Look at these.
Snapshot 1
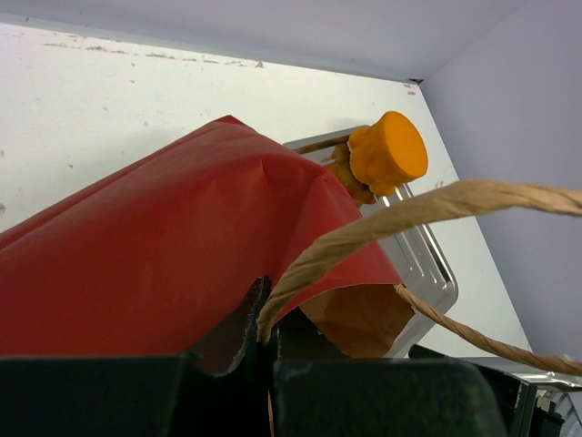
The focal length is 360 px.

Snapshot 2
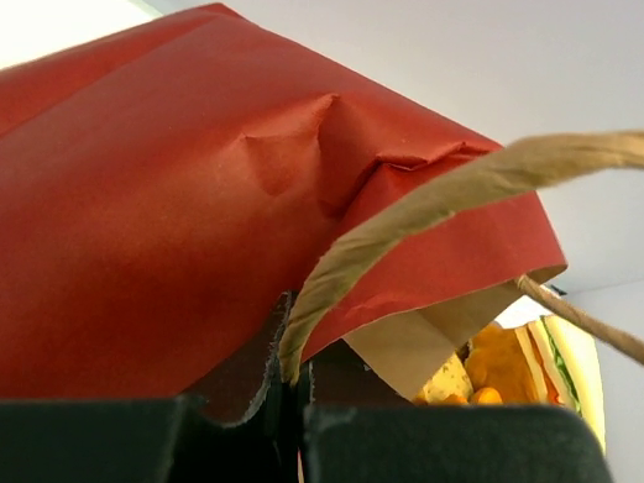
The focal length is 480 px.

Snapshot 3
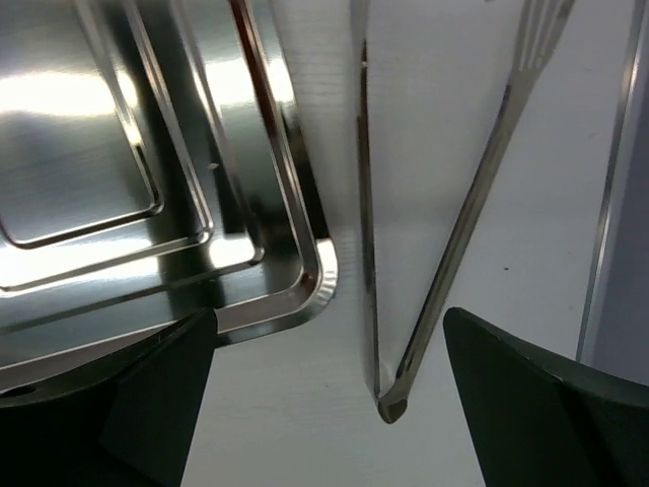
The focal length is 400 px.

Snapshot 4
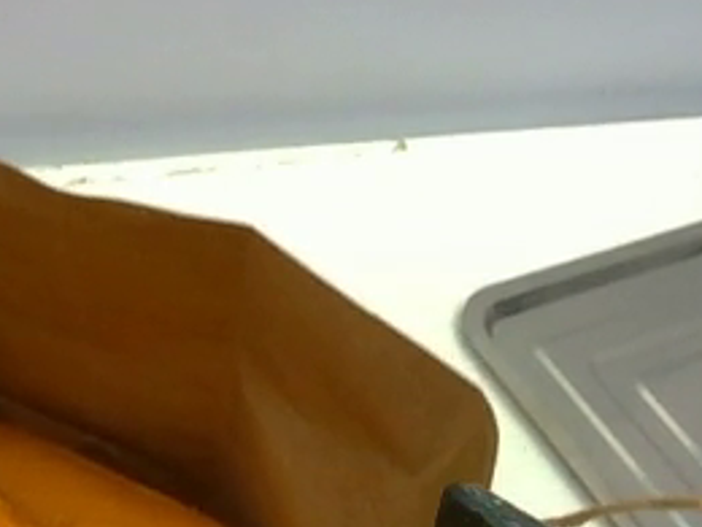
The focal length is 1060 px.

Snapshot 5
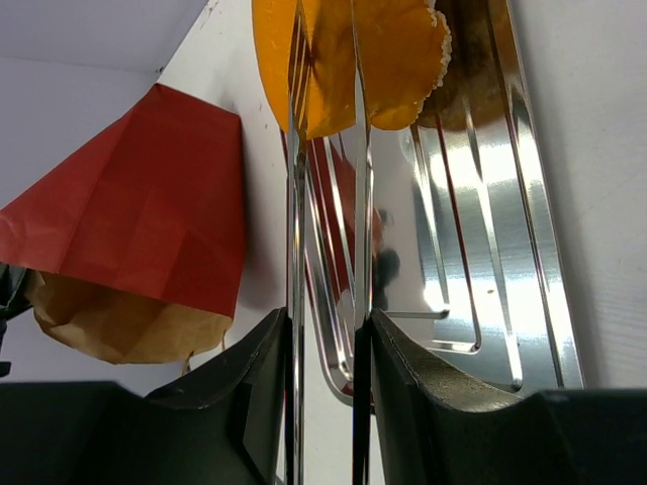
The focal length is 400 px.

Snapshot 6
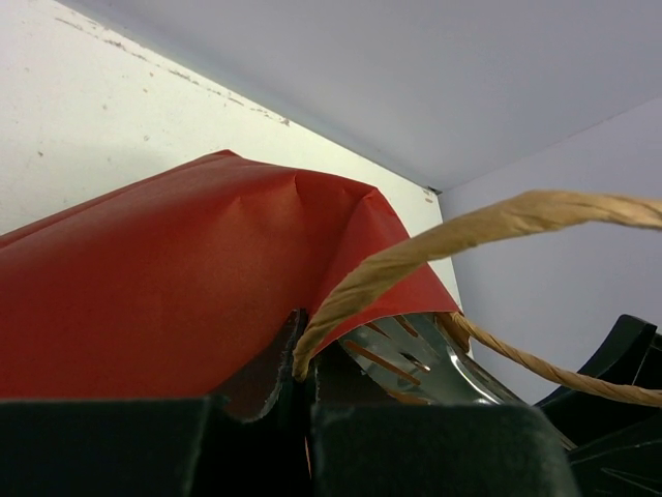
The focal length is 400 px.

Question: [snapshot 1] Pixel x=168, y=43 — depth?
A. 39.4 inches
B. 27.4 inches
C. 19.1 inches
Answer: C

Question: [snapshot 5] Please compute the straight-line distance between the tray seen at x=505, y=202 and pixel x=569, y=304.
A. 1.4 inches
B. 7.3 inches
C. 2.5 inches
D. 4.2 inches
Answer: C

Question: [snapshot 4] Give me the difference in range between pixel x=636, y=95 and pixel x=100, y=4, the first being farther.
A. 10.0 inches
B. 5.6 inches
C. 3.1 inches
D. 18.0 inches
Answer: A

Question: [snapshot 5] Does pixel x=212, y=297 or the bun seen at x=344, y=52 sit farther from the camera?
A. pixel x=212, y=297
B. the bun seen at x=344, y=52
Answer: A

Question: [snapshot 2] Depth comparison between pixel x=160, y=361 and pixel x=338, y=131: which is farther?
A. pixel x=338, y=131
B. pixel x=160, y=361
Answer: A

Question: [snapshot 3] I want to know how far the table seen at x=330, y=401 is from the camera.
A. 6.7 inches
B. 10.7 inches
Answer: B

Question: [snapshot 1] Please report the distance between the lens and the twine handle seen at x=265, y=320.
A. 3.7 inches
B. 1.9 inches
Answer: A

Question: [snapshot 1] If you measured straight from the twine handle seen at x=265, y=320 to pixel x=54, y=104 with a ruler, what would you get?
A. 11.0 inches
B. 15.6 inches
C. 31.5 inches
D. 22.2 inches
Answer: B

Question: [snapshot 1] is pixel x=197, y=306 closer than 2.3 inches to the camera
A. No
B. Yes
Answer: A

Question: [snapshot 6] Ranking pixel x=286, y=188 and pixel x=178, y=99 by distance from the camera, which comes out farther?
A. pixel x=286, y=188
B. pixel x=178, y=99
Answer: B

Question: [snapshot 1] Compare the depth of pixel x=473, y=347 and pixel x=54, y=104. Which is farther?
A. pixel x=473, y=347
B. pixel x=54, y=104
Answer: A

